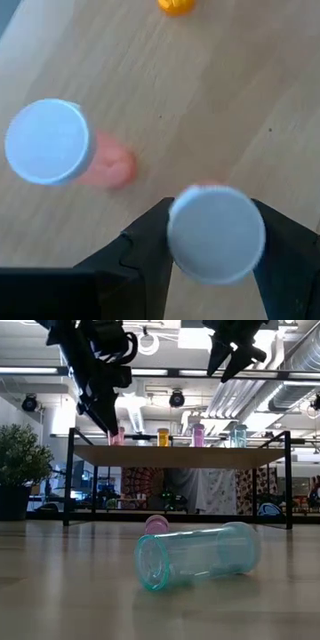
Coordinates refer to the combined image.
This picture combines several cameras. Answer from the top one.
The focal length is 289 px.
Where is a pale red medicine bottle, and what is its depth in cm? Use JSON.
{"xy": [215, 233], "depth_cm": 7.8}
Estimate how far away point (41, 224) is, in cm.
14.3
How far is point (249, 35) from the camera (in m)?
0.148
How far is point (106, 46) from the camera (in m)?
0.153
